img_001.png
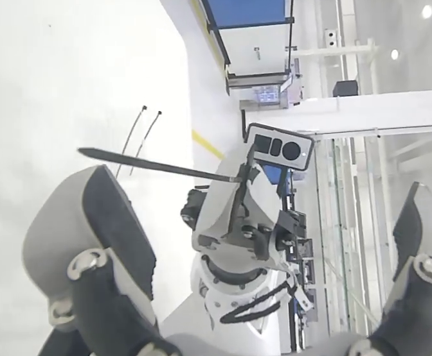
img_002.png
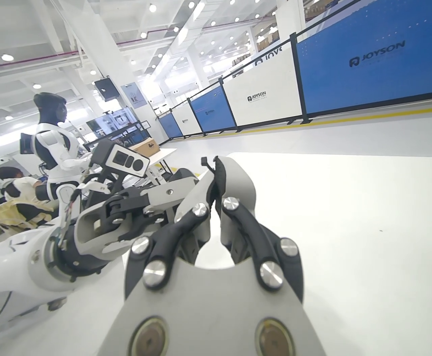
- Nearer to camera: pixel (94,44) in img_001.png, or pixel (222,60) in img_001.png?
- Pixel (94,44) in img_001.png.
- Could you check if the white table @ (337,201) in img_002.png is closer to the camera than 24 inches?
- Yes.
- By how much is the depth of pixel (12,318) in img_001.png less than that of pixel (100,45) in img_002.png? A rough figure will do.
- 146 inches.
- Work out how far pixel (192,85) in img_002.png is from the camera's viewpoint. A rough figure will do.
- About 221 inches.
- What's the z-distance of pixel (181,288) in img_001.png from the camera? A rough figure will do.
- About 24 inches.
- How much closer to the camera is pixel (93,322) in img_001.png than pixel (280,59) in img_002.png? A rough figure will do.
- 77 inches.
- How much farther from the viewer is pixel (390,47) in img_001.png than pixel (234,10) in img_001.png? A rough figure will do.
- About 44 inches.
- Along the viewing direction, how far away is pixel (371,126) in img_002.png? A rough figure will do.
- About 61 inches.
